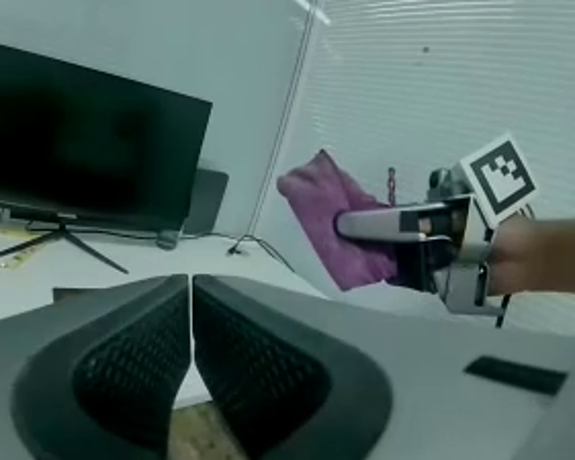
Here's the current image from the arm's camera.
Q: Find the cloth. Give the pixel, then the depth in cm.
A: (326,215), 31.7 cm
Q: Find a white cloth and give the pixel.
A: White cloth not visible
